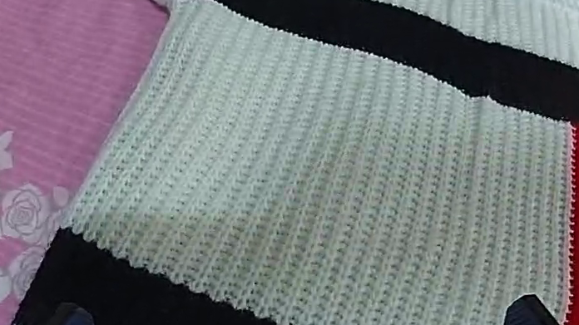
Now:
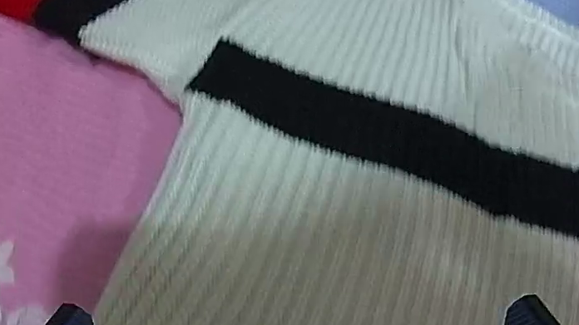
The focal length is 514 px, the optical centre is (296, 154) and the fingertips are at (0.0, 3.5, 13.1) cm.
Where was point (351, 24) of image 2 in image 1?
out of view
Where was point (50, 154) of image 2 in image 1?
[47, 56]
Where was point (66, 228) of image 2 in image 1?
[61, 114]
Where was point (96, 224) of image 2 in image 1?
[88, 108]
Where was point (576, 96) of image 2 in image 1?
[551, 0]
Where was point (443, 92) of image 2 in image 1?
out of view
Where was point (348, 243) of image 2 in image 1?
[328, 116]
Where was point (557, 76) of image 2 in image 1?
out of view
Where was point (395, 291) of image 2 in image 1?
[374, 157]
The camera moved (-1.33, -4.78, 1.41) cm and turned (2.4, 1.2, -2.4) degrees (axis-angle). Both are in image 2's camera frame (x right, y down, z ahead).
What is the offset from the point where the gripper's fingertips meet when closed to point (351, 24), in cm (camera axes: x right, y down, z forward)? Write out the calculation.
Match in image 1: out of view, so can't triangulate
Estimated depth ≈ 30.1 cm
Right of the camera ≈ 3.3 cm
Down from the camera ≈ -7.8 cm
From the fingertips = (right, down, depth) − fingertips = (3.3, -7.8, 30.1) − (0.0, 3.5, 13.1) = (3.3, -11.3, 17.0) cm
Is that point where the fingertips would close? no
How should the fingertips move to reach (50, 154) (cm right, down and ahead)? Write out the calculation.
Match in image 1: (47, 56)
Lens distortion: too large to triangulate
Estimated depth ≈ 23.8 cm
Right of the camera ≈ -12.4 cm
Down from the camera ≈ 0.0 cm
From the fingertips = (right, down, depth) − fingertips = (-12.4, 0.0, 23.8) − (0.0, 3.5, 13.1) = (-12.4, -3.5, 10.7) cm
Is that point where the fingertips would close? no
